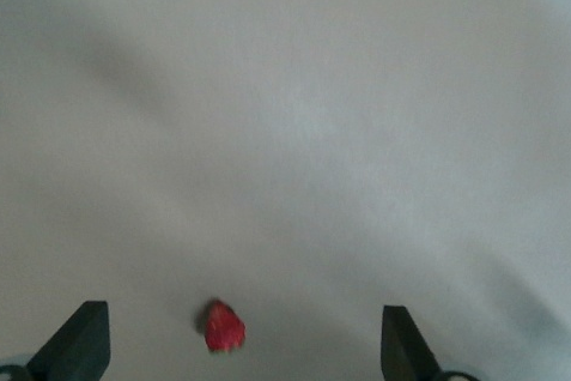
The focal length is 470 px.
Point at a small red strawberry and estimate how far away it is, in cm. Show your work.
Location: (225, 330)
Edge pixels: (225, 303), (225, 351)
Size in the image = 351 - 303 = 48 px
Actual size ≈ 3.6 cm
Distance = focal length * actual size / size in the image = 470 * 3.6 / 48 = 35.2 cm
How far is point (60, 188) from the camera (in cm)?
30.7
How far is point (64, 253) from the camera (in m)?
0.320
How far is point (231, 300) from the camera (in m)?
0.364
